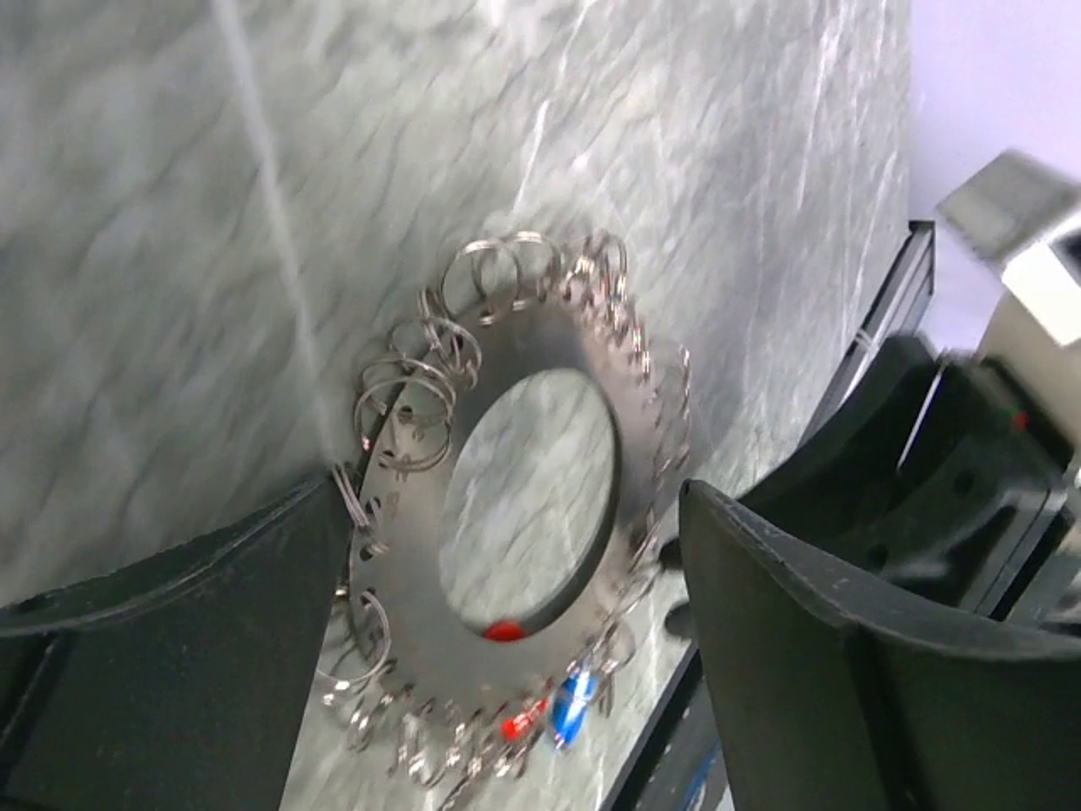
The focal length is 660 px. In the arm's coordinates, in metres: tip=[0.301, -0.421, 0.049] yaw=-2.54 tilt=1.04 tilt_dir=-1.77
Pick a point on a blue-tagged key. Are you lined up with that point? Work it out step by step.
Blue-tagged key: pixel (576, 693)
Where the gripper would land if it went straight down: (415, 458)
Offset right in the picture ≈ 0.075 m
Offset up in the picture ≈ -0.113 m
Picture right, in the arm's axes = (cos(yaw), sin(yaw)) = (cos(-2.54), sin(-2.54)) = (-0.824, -0.566)
Picture up, in the arm's axes = (-sin(yaw), cos(yaw)) = (0.566, -0.824)
Move = offset right * picture right + offset up * picture up = 0.075 * (-0.824, -0.566) + (-0.113) * (0.566, -0.824) = (-0.126, 0.051) m
New position = tip + move = (0.301, -0.421) + (-0.126, 0.051) = (0.175, -0.370) m
Length of the move = sqrt((-0.126)^2 + 0.051^2) = 0.136 m
Lined up (within 0.02 m)? 0.136 >= 0.02, so no
